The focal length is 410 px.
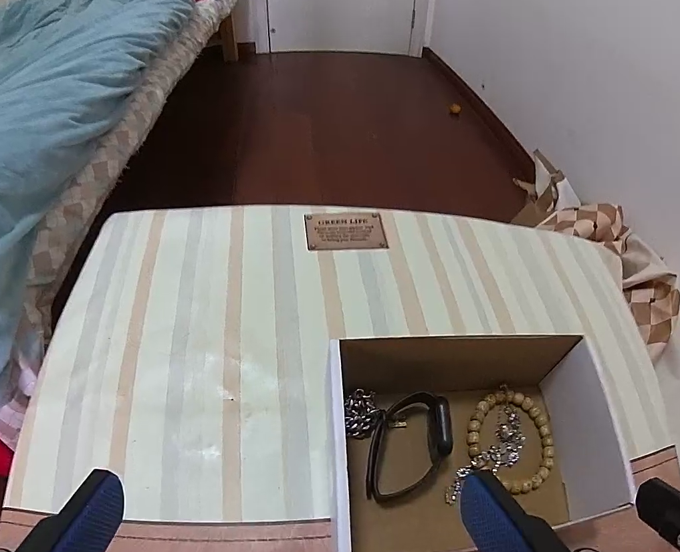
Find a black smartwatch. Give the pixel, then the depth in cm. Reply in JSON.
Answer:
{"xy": [411, 448], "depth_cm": 25.4}

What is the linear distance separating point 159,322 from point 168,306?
17 mm

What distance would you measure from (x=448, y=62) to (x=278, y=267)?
200.1 centimetres

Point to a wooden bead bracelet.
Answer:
(545, 428)

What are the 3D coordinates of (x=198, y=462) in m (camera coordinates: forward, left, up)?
(0.236, 0.092, -0.120)

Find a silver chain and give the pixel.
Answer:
(361,411)

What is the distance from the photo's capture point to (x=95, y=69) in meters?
0.477

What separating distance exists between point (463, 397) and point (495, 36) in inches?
64.24

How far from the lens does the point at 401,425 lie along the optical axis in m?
0.264

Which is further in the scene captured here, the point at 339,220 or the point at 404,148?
the point at 404,148

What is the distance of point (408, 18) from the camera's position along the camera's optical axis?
1978 mm

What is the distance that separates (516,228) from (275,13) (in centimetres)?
208.1

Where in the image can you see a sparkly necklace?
(505, 448)

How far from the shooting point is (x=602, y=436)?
21.2 centimetres

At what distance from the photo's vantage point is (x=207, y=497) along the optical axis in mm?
221

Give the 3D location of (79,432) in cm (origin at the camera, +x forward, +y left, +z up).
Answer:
(23.8, 18.9, -10.8)

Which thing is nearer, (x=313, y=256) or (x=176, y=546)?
(x=176, y=546)

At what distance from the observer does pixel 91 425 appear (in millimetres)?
243

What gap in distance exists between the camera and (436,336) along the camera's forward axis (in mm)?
233

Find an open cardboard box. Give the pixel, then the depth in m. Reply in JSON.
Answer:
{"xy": [588, 407], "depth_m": 0.230}

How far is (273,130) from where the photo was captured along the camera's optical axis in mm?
1418

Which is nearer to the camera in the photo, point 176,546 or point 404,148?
point 176,546
